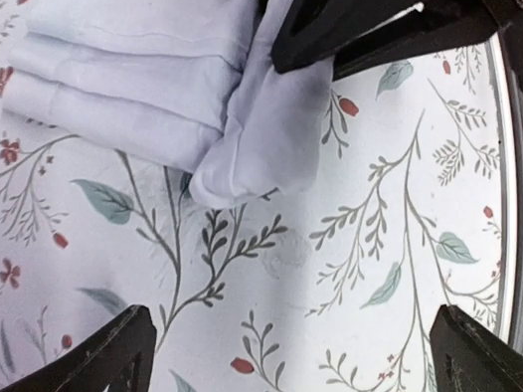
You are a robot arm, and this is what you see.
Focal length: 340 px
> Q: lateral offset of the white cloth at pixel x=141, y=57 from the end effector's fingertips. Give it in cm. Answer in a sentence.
Centering the tool tip on the white cloth at pixel x=141, y=57 calls for a sideways translation of 6.2 centimetres to the left.
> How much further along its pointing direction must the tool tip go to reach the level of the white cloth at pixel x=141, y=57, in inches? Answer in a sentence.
Looking down the gripper's axis, the fingertips are behind the white cloth at pixel x=141, y=57 by 2.7 inches.
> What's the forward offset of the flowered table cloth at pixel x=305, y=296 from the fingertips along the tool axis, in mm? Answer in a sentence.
The forward distance from the fingertips along the approach axis to the flowered table cloth at pixel x=305, y=296 is 41 millimetres.
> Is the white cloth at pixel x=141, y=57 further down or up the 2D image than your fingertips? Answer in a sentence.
In the 2D image, the white cloth at pixel x=141, y=57 appears further up.
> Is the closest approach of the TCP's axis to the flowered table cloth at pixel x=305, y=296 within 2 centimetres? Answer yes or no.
no
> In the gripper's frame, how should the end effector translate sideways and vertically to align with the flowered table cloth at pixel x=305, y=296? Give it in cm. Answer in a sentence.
The in-plane displacement from the gripper axis to the flowered table cloth at pixel x=305, y=296 amounts to 0.6 centimetres to the right and 3.2 centimetres down.
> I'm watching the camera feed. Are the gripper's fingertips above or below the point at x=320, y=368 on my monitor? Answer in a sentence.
The gripper's fingertips appear above the point at x=320, y=368 in the picture.
